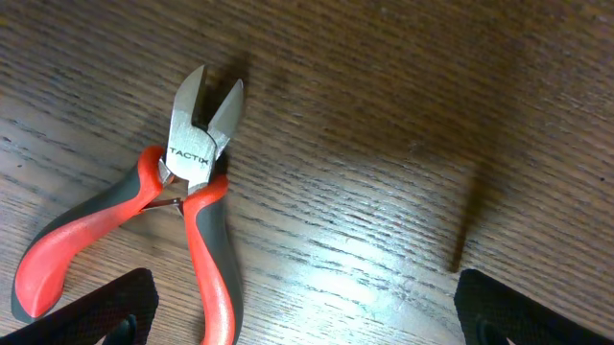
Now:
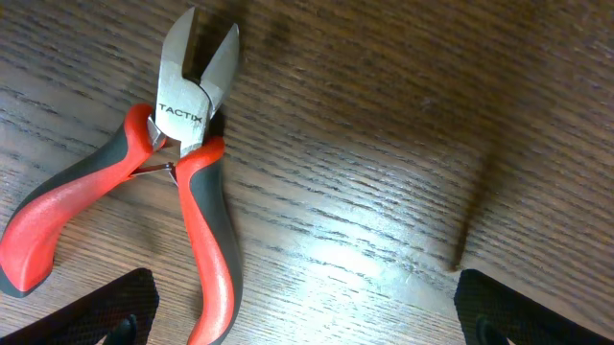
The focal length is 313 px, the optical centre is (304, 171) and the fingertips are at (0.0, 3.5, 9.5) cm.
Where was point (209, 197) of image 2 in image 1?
[213, 231]
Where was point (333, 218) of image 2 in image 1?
[329, 249]
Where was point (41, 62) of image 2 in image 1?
[64, 108]
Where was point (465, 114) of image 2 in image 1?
[449, 155]
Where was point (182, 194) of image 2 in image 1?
[189, 228]
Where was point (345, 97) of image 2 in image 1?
[339, 139]
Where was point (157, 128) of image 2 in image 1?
[167, 169]
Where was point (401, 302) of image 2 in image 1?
[395, 328]
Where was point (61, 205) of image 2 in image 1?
[76, 237]
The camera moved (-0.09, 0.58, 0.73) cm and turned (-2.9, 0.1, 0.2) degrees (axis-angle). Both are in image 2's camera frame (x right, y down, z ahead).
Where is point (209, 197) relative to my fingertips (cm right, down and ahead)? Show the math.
Same point in image 1: (213, 231)
Lens distortion: small
Without the rotation = (213, 231) rotated by (2.9, -0.1, -0.2) degrees = (213, 215)
Parallax in y = 215 - 197 = 18 px
Pixels from centre = 215 - 171 = 44 px
Depth = (focal length * move down - pixels from centre * move ahead) / parallax = (313 * 0.58 - 44 * 0.73) / 18 = (181.54 - 32.12) / 18 = 149.42 / 18 = 8.3 cm
Right of the camera = (x - centre x) * depth / focal length = (209 - 304) * 8.3 / 313 = -2.5 cm
Down from the camera = (y - centre y) * depth / focal length = (197 - 171) * 8.3 / 313 = 0.7 cm
Offset = (right, down, depth) - fingertips = (-2.5, 0.7, 8.3) - (0.0, 3.5, 9.5) = (-2.5, -2.8, -1.2) cm
Between the fingers? no
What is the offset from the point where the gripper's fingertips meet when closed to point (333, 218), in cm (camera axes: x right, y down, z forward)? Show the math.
Same point in image 1: (329, 249)
Lens distortion: small
Without the rotation = (329, 249) rotated by (2.9, -0.1, -0.2) degrees = (328, 232)
Parallax in y = 232 - 218 = 14 px
Pixels from centre = 232 - 171 = 61 px
Depth = (focal length * move down - pixels from centre * move ahead) / parallax = (313 * 0.58 - 61 * 0.73) / 14 = (181.54 - 44.53) / 14 = 137.01 / 14 = 9.8 cm
Right of the camera = (x - centre x) * depth / focal length = (333 - 304) * 9.8 / 313 = 0.9 cm
Down from the camera = (y - centre y) * depth / focal length = (218 - 171) * 9.8 / 313 = 1.5 cm
Offset = (right, down, depth) - fingertips = (0.9, 1.5, 9.8) - (0.0, 3.5, 9.5) = (0.9, -2.0, 0.3) cm
Between the fingers? maybe
